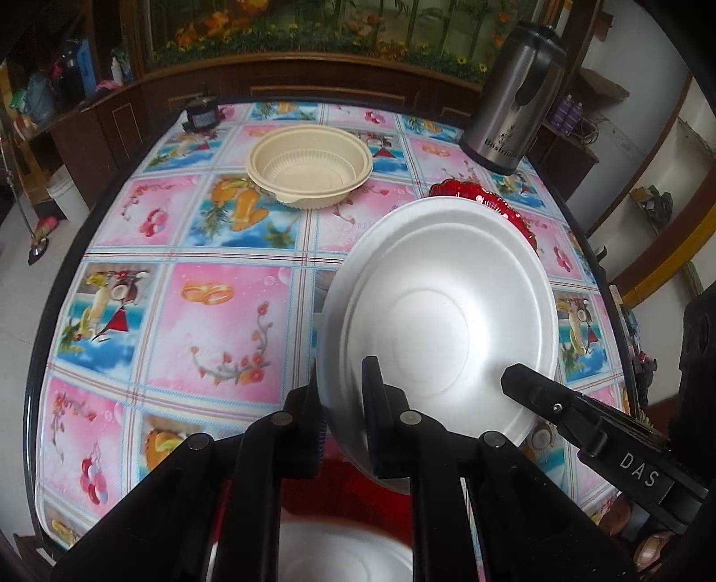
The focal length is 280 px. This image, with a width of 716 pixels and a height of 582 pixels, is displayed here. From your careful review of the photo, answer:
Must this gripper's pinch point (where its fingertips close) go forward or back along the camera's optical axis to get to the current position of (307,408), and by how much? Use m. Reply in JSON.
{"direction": "back", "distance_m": 0.046}

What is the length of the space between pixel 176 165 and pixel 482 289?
1.389 ft

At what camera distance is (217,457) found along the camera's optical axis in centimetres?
6.4

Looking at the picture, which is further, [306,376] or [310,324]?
[310,324]

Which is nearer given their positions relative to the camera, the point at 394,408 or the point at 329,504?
the point at 394,408

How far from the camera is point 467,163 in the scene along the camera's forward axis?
16.43 inches

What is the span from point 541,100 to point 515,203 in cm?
19.7

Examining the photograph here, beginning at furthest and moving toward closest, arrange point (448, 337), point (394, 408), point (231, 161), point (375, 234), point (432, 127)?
point (432, 127) > point (231, 161) > point (448, 337) > point (375, 234) > point (394, 408)

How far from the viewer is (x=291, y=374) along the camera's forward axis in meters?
0.212

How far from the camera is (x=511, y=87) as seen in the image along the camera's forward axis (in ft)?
0.924

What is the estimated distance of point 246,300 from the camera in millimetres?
238

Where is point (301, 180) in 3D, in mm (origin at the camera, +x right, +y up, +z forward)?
(-54, 142, 326)

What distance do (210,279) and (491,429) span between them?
0.256m

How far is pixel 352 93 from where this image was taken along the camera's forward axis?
96.5 centimetres

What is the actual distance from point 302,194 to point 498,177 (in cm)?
37.9

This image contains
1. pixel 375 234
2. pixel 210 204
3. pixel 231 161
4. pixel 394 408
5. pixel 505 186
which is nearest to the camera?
pixel 394 408

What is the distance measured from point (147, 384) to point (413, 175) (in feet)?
1.345

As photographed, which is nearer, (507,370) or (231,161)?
(507,370)

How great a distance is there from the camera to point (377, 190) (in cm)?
33.5

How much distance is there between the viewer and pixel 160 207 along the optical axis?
284 mm

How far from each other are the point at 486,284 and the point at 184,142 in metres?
0.486

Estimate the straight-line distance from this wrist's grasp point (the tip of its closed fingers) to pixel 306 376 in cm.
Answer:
9.3

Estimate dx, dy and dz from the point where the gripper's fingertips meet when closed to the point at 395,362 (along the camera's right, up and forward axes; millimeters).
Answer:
(27, -2, 10)

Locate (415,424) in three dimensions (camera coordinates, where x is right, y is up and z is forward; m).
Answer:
(0.022, -0.039, 0.075)

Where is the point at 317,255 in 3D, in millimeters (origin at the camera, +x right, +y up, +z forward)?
(-26, 37, 271)

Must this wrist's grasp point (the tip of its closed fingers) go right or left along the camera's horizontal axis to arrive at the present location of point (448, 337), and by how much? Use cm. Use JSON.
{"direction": "right", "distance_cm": 6.0}

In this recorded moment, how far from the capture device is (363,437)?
9.4cm
